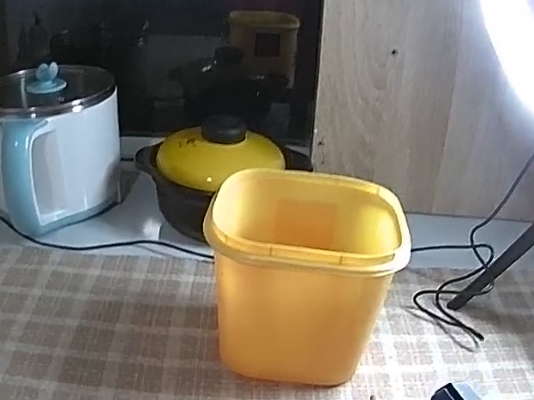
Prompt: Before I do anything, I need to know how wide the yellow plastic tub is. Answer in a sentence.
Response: The width of the yellow plastic tub is 12.1 cm.

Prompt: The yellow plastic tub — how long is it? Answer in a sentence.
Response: The length of the yellow plastic tub is about 17.1 cm.

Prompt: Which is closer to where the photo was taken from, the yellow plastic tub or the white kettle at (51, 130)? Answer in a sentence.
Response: Comparing the yellow plastic tub with the white kettle at (51, 130), the nearer to the camera is the yellow plastic tub.

